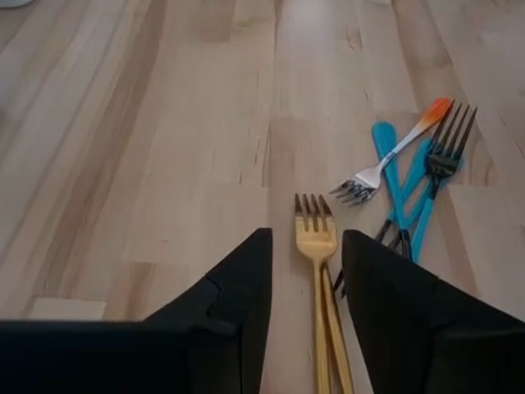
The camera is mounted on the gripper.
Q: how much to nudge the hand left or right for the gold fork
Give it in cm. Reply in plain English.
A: 1.6 centimetres right, more or less.
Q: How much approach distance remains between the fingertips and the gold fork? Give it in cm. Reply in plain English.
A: 11.8 centimetres or so.
